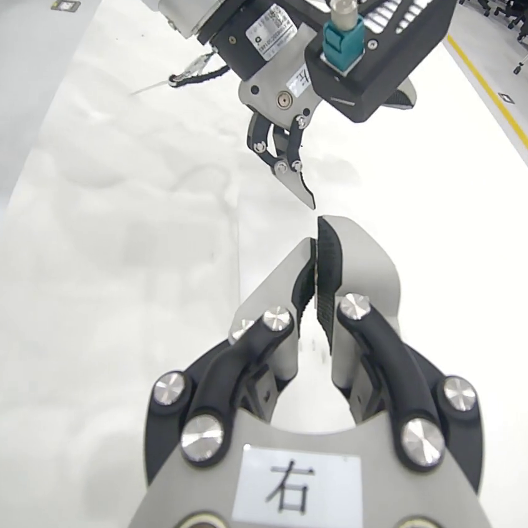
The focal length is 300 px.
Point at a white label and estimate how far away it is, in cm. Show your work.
Pixel: (274, 30)
Opposite edges: (258, 19), (284, 45)
Size in the image = sqrt((284 - 258)^2 + (45 - 19)^2) = 37 px
Real size: about 2.1 cm
Distance from the camera = focal length * real size / size in the image = 300 * 2.1 / 37 = 17.0 cm
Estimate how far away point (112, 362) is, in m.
0.186
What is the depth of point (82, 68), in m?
0.335
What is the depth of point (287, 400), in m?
0.195
